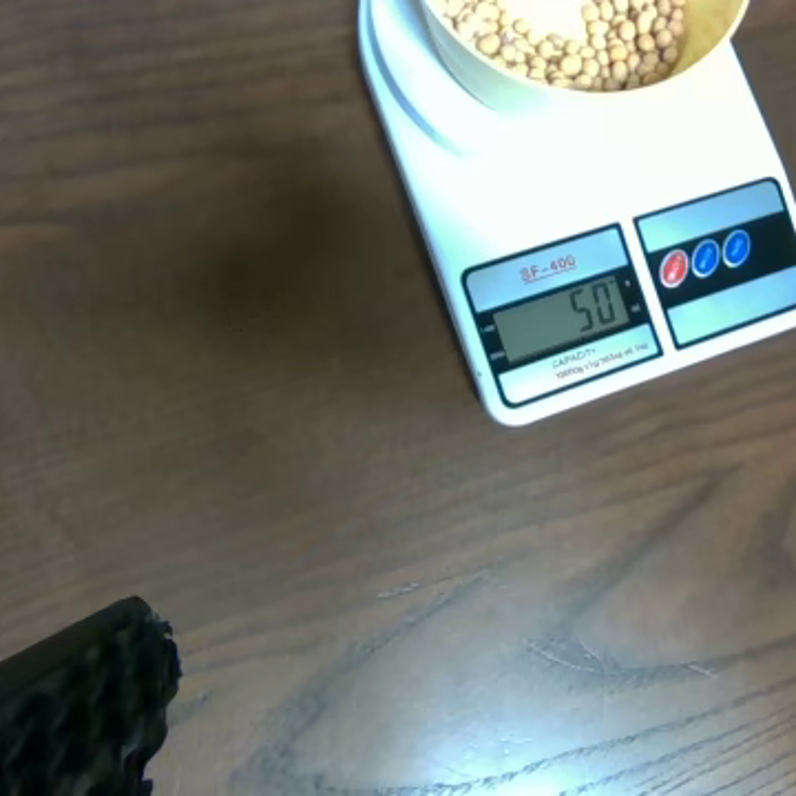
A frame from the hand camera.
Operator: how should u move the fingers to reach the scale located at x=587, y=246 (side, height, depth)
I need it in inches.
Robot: right 1 inch, up 0 inches, forward 8 inches
